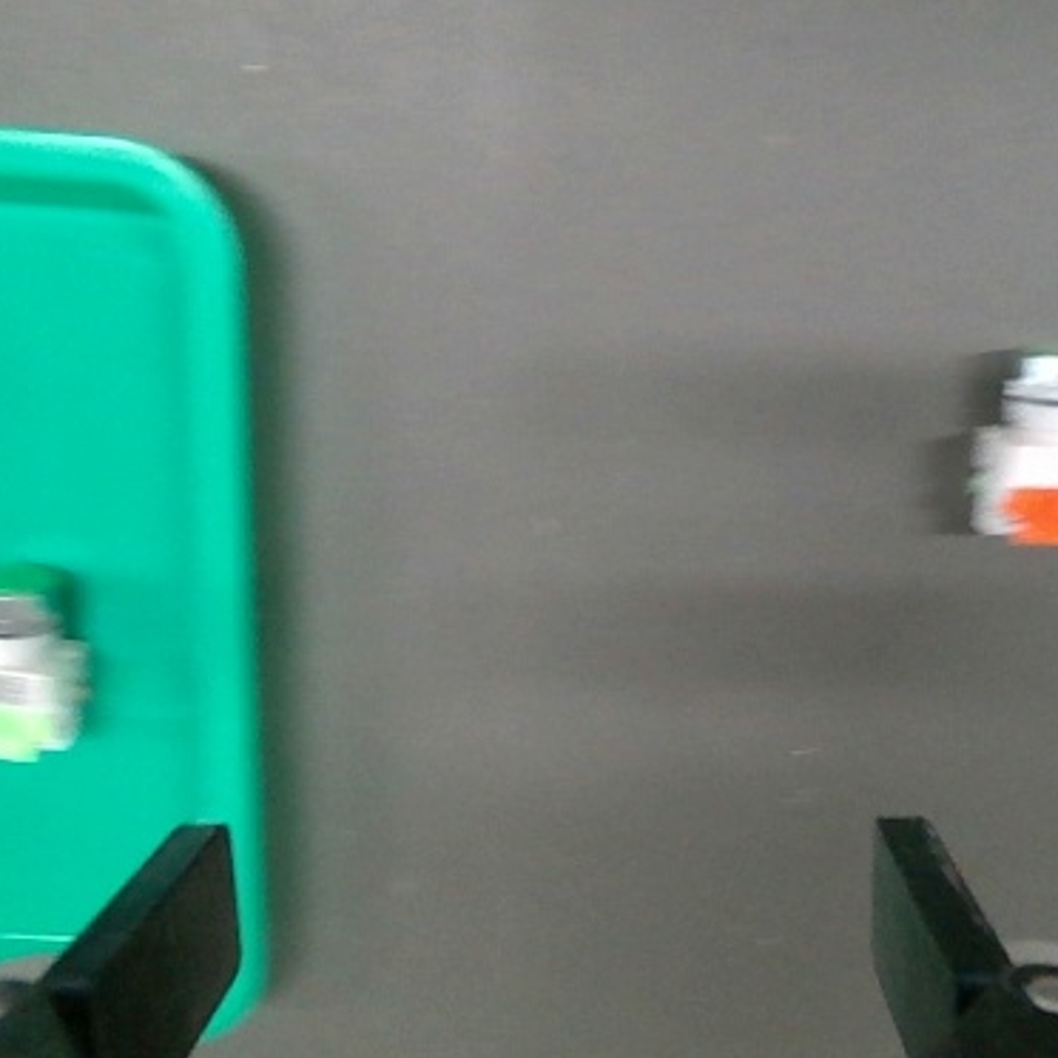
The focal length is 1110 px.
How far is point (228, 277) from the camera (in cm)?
33.4
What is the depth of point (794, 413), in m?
0.381
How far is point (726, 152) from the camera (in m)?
0.355
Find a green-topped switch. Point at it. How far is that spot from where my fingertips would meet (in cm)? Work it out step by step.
Where the fingertips would meet: at (559, 895), depth ≈ 16.4 cm
Green-topped switch: at (7, 675), depth ≈ 36.9 cm
Ahead = object depth - fingertip depth = 36.9 - 16.4 = 20.5 cm
Right of the fingertips ≈ -19.9 cm
Down from the fingertips ≈ 0.4 cm
Straight-line distance = √(ahead² + right² + down²) = √(20.5² + (-19.9)² + 0.4²) = 28.6 cm
